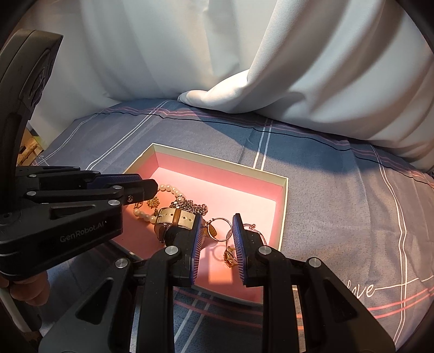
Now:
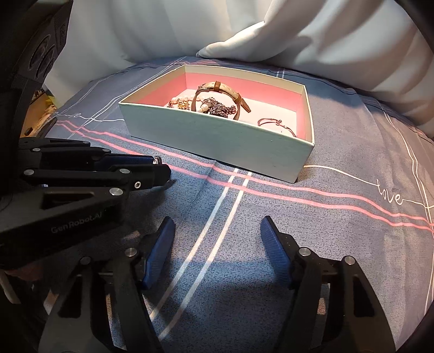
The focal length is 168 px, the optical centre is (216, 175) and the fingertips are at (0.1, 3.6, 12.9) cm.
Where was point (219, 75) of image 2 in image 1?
[193, 162]
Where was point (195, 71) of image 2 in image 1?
[167, 151]
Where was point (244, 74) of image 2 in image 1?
[221, 164]
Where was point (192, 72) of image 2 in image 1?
[162, 153]
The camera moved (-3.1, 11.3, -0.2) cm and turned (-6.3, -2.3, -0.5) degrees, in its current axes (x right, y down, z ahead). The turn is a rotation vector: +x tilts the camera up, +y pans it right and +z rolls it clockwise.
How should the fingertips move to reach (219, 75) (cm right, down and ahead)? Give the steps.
Same point in image 1: (193, 162)
Lens distortion: too large to triangulate
Depth by eye: about 23.5 cm
Right of the camera: about 0.5 cm
Down from the camera: about -16.0 cm
From the fingertips = (right, down, depth) - fingertips = (0.5, -16.0, 23.5) - (0.1, 3.6, 12.9) = (0.4, -19.6, 10.6) cm
If I closed now, would that point be between the fingertips? no
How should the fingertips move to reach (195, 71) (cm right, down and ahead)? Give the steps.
Same point in image 1: (167, 151)
Lens distortion: too large to triangulate
Depth by eye: about 24.1 cm
Right of the camera: about -3.5 cm
Down from the camera: about -17.5 cm
From the fingertips = (right, down, depth) - fingertips = (-3.5, -17.5, 24.1) - (0.1, 3.6, 12.9) = (-3.6, -21.1, 11.2) cm
If I closed now, would that point be between the fingertips? no
